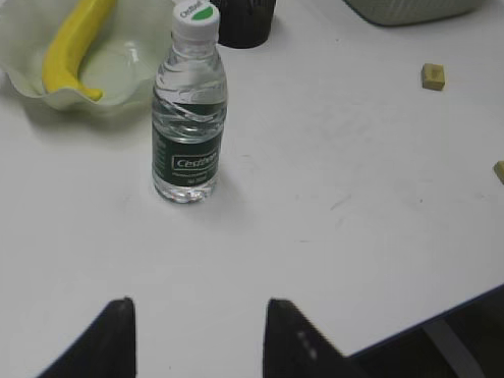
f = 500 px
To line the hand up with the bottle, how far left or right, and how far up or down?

3mm left, then 10mm up

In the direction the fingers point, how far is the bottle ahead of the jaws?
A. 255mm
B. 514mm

A

